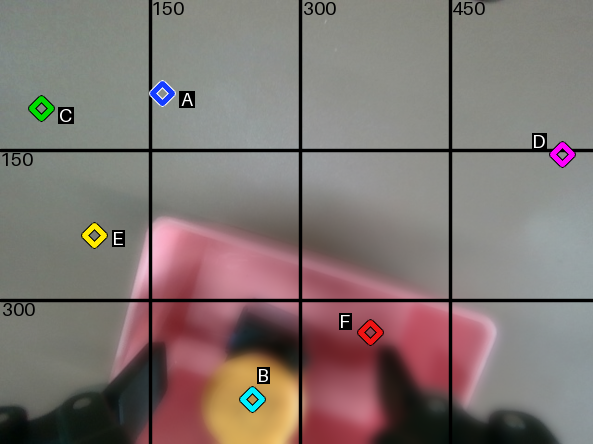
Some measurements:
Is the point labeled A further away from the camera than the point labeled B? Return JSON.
{"result": true}
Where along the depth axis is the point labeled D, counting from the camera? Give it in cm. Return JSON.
{"result_cm": 20.3}
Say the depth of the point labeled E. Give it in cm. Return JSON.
{"result_cm": 21.1}
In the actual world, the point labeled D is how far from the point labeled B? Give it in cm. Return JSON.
{"result_cm": 21.1}
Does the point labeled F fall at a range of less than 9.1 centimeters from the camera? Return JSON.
{"result": false}
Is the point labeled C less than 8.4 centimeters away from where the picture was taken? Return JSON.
{"result": false}
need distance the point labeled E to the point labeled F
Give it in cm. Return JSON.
{"result_cm": 17.3}
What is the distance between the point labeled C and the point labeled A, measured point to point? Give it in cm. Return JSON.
{"result_cm": 7.0}
